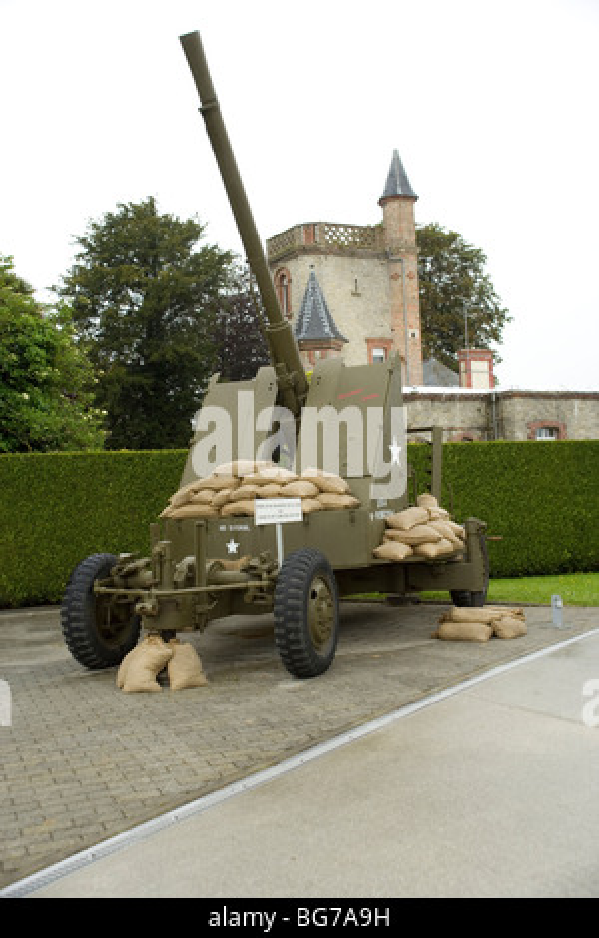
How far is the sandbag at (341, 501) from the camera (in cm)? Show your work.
Opposite edges: (318, 501), (359, 501)
Real size ≈ 35.9 cm
Apparent size = 359 - 318 = 41 px
Focal length ≈ 910 px
Distance = focal length * real size / apparent size = 910 * 35.9 / 41 = 796.8 cm
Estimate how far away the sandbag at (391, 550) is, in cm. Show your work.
Opposite edges: (374, 550), (413, 554)
Real size ≈ 35.7 cm
Apparent size = sqrt((413 - 374)^2 + (554 - 550)^2) = 39 px
Distance = focal length * real size / apparent size = 910 * 35.7 / 39 = 833.0 cm
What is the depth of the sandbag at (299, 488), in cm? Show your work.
Opposite edges: (281, 487), (318, 490)
Real size ≈ 33.3 cm
Apparent size = sqrt((318 - 281)^2 + (490 - 487)^2) = 37 px
Distance = focal length * real size / apparent size = 910 * 33.3 / 37 = 819.0 cm
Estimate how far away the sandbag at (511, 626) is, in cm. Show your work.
Opposite edges: (492, 627), (526, 627)
Real size ≈ 32.8 cm
Apparent size = 526 - 492 = 34 px
Distance = focal length * real size / apparent size = 910 * 32.8 / 34 = 877.9 cm
